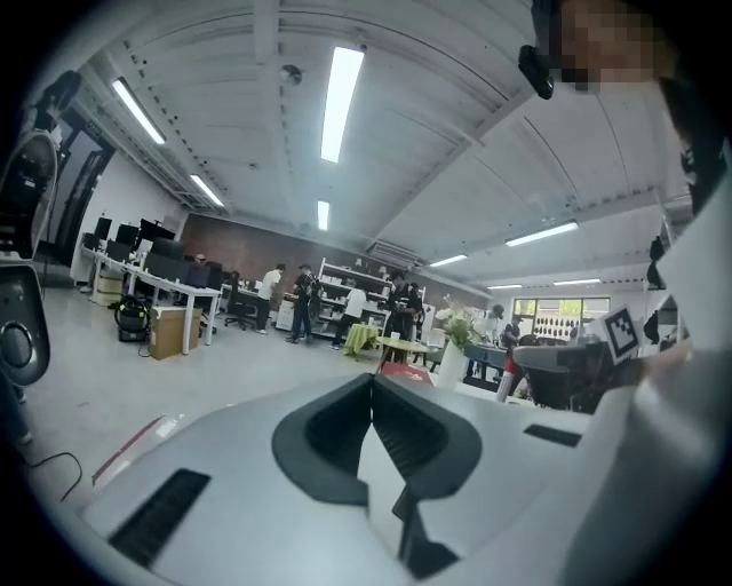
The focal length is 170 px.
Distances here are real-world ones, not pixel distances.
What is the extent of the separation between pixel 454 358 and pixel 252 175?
3938 mm

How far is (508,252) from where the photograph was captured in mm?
3249

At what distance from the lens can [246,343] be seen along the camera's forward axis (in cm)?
234.1

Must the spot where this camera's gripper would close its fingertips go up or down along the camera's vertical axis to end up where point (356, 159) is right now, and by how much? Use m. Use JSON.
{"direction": "up", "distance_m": 1.839}

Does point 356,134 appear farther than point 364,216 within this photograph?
No

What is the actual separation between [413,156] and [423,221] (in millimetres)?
1529

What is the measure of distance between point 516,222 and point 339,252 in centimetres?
400.6

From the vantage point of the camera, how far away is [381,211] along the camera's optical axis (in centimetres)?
319.5

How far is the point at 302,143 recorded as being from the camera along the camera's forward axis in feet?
5.862

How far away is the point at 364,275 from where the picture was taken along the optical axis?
4.347m

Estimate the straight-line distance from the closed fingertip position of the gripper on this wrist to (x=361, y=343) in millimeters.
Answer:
3063

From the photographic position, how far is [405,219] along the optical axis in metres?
3.243

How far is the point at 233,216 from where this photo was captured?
3750 millimetres

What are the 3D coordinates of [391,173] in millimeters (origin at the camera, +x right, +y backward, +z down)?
(336, -2150, -1670)

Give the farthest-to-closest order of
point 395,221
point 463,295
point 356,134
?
point 463,295 > point 395,221 > point 356,134

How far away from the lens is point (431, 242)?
3.942 metres

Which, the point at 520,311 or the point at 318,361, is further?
the point at 520,311

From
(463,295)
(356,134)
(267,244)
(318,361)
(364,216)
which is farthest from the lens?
(463,295)

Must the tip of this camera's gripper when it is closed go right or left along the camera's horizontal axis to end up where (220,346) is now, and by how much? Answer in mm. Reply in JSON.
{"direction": "left", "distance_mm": 2060}

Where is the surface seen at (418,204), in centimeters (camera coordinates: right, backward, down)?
(85.2, -269.6, -148.7)

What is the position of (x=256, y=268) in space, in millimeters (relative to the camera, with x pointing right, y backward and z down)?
(-2807, -3913, -587)

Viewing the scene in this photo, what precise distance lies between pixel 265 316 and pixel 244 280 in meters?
1.420

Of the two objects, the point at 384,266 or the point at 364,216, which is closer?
the point at 364,216

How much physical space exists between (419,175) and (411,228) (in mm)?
1514

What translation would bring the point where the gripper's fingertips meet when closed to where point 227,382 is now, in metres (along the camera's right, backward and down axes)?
(-1.347, -1.150, 0.816)

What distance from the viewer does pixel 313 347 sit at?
320.7 cm

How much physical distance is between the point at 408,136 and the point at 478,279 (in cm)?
448.9
